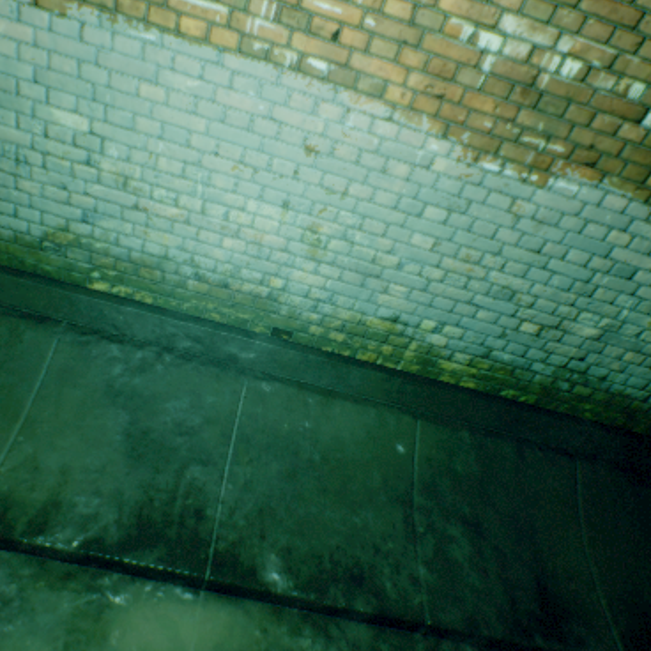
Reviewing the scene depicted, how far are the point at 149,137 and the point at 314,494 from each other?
7.69 feet

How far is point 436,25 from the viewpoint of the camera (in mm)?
2805

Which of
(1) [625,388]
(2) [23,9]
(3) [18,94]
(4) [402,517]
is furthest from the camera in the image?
(1) [625,388]

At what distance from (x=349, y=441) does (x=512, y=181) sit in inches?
75.2

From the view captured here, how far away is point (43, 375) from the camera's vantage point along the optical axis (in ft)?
11.2

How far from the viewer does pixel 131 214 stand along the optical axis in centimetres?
336

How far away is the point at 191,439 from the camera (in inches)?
138

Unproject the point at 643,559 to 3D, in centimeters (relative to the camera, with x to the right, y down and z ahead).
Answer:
(218, 162, 407)

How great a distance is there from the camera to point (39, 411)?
3.30 metres

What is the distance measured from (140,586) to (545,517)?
107 inches

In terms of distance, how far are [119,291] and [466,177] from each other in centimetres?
227

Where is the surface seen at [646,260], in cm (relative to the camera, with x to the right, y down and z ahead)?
(194, -39, 360)

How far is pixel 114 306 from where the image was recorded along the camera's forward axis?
359 centimetres

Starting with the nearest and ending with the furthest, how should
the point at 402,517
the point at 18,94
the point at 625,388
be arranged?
the point at 18,94 < the point at 402,517 < the point at 625,388

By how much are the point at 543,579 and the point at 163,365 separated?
9.18ft

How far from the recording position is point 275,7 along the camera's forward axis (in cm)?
275

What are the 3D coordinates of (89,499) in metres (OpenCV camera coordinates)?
(-1.32, 0.97, 3.05)

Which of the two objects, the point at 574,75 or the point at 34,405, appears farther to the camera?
the point at 34,405

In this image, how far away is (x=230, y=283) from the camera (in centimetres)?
364

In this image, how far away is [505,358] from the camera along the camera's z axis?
13.2 ft

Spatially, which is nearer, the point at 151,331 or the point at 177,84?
the point at 177,84

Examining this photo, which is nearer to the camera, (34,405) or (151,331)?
(34,405)

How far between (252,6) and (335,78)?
1.74 ft
